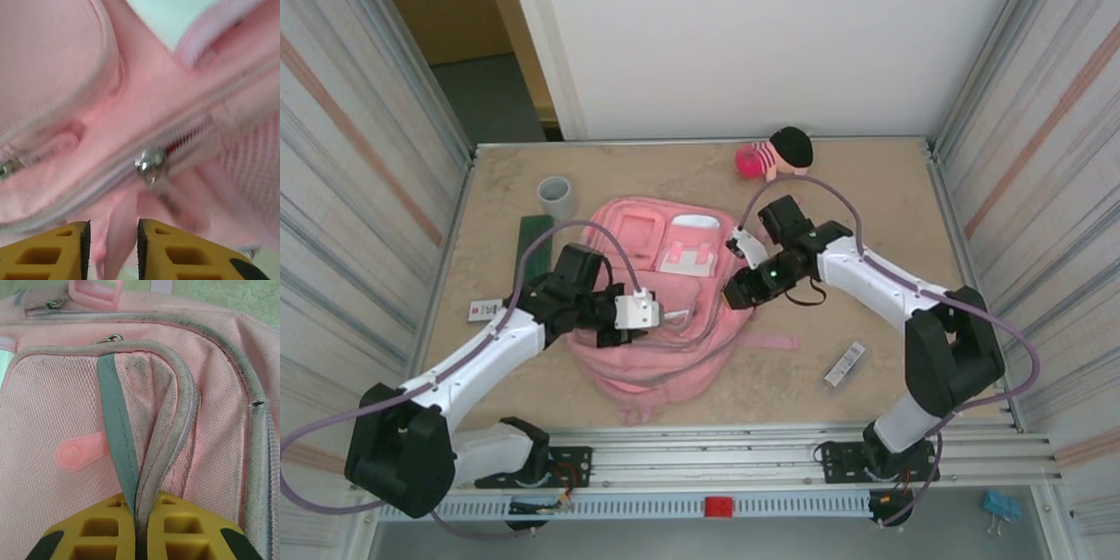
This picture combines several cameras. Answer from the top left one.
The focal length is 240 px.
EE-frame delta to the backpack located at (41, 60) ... left by 5 cm, up by 6 cm, forward by 8 cm
